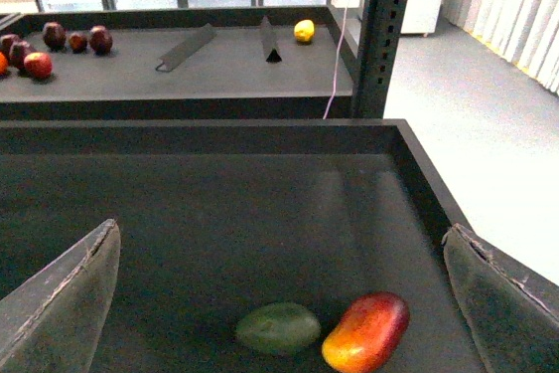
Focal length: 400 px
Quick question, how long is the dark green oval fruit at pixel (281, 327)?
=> Roughly 9.8 cm.
